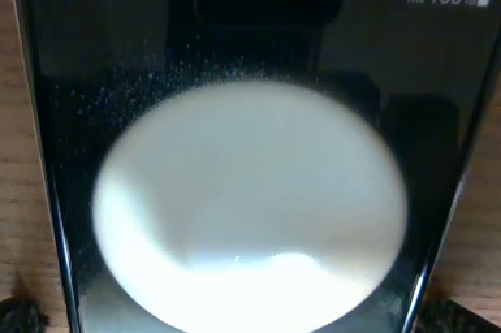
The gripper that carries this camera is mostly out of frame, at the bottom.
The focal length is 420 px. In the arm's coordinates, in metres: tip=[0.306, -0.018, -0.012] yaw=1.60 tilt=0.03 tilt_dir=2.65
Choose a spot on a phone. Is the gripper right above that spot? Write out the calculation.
Phone: pixel (370, 22)
Going straight down, the gripper lands at: (225, 324)
Offset right in the image: about 0.020 m
Offset up in the image: about 0.065 m
Image right, in the arm's axes = (cos(yaw), sin(yaw)) = (cos(1.60), sin(1.60)) = (-0.029, 1.000)
Image up, in the arm's axes = (-sin(yaw), cos(yaw)) = (-1.000, -0.029)
Move = offset right * image right + offset up * image up = 0.020 * (-0.029, 1.000) + 0.065 * (-1.000, -0.029) = (-0.066, 0.018) m
New position = tip + move = (0.306, -0.018) + (-0.066, 0.018) = (0.240, 0.000) m
Distance to move = sqrt((-0.066)^2 + 0.018^2) = 0.068 m
Lined up (within 0.02 m)? 0.068 >= 0.02, so no
